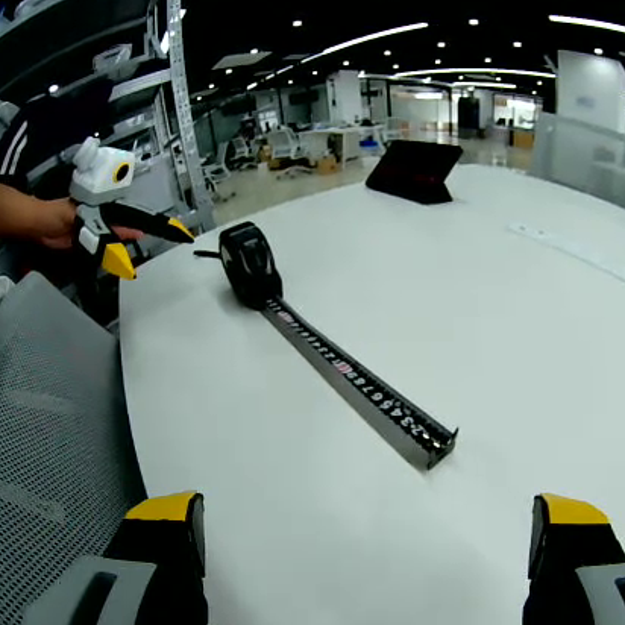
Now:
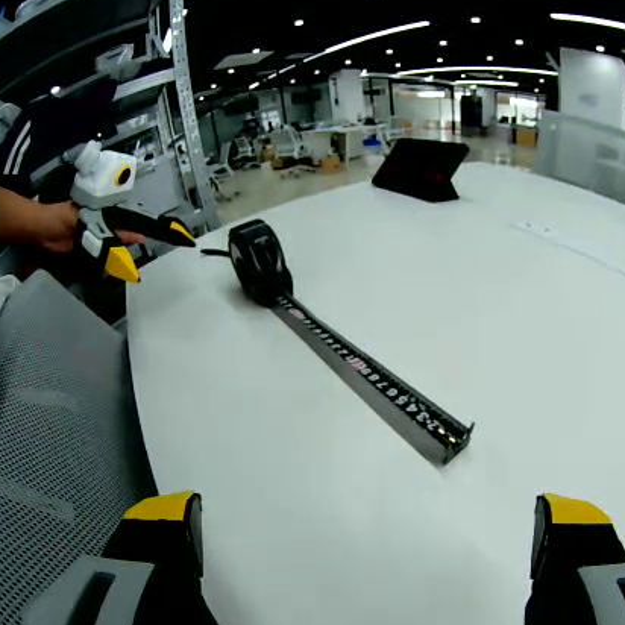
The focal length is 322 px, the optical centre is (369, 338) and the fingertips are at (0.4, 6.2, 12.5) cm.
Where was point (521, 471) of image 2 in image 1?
[508, 474]
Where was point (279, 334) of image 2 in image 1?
[270, 336]
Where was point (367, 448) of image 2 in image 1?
[355, 451]
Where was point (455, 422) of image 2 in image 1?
[439, 427]
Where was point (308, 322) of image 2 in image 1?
[296, 325]
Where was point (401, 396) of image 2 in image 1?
[386, 401]
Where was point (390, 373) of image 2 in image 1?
[376, 378]
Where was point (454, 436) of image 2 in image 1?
[438, 441]
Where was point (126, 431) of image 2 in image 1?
[117, 433]
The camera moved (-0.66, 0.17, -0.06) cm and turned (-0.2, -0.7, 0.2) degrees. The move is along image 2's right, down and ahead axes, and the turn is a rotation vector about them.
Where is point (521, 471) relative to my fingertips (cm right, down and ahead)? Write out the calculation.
Same point in image 1: (508, 474)
Lens distortion: too large to triangulate
Depth ≈ 17.4 cm
Right of the camera ≈ 9.5 cm
Down from the camera ≈ 8.3 cm
From the fingertips = (right, down, depth) - fingertips = (9.5, 8.3, 17.4) - (0.4, 6.2, 12.5) = (9.1, 2.1, 4.9) cm
Between the fingers? no
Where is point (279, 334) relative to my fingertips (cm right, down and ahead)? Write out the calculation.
Same point in image 1: (270, 336)
Lens distortion: small
Corrected for the turn = (270, 336) rotated by (0.2, 0.7, -0.2) degrees = (274, 335)
Parallax in x = 274 - 279 = -5 px, too small to triangulate
Depth ≈ 30.5 cm
Right of the camera ≈ -8.7 cm
Down from the camera ≈ -0.4 cm
From the fingertips = (right, down, depth) - fingertips = (-8.7, -0.4, 30.5) - (0.4, 6.2, 12.5) = (-9.1, -6.6, 18.0) cm
Between the fingers? no
